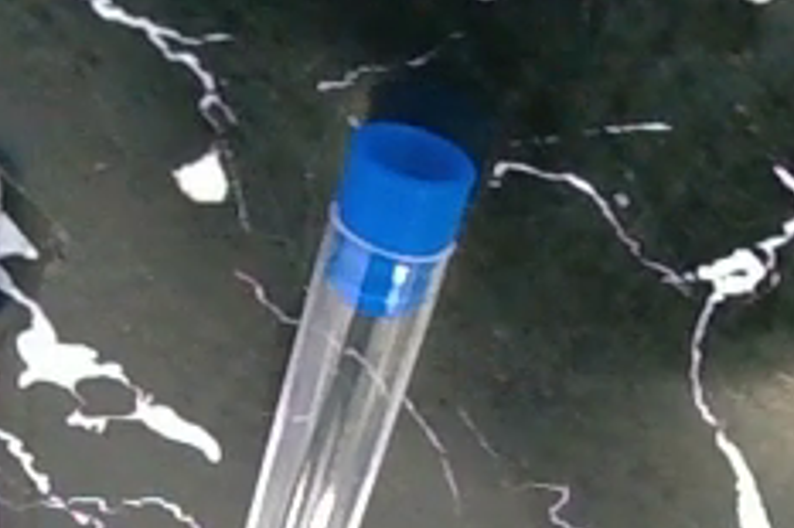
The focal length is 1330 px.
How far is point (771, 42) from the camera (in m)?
0.13
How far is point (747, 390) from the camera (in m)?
0.15
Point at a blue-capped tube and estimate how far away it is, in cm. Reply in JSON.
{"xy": [403, 189], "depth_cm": 12.9}
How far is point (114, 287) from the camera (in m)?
0.15
